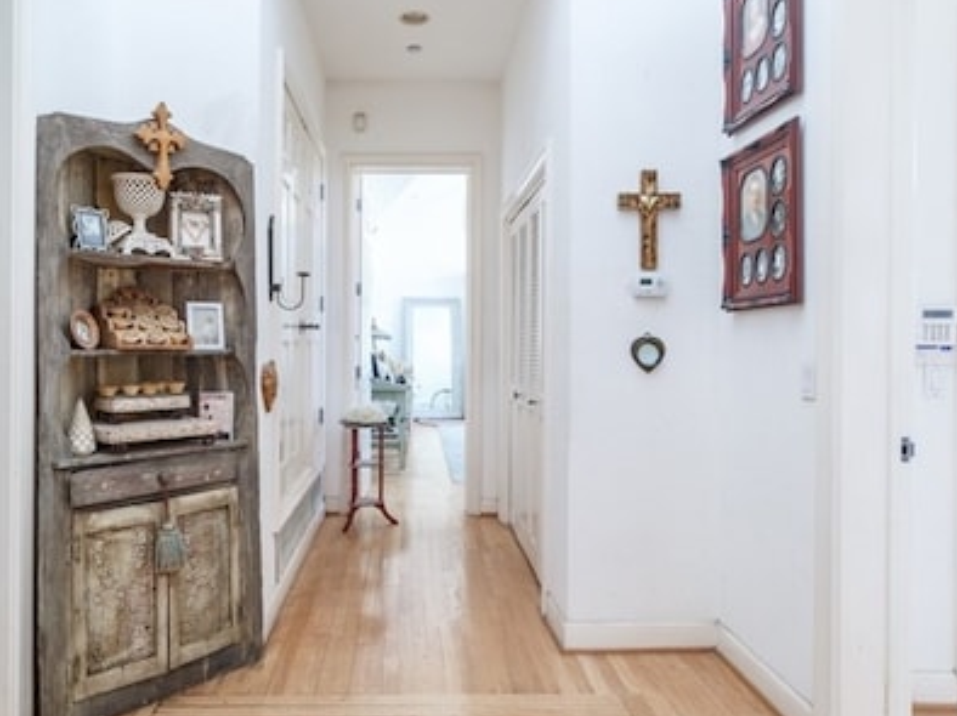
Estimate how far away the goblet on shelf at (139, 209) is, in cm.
250.6
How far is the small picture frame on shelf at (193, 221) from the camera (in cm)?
263.5
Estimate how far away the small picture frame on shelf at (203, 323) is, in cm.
267.8
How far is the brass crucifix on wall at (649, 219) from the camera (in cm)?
286.3
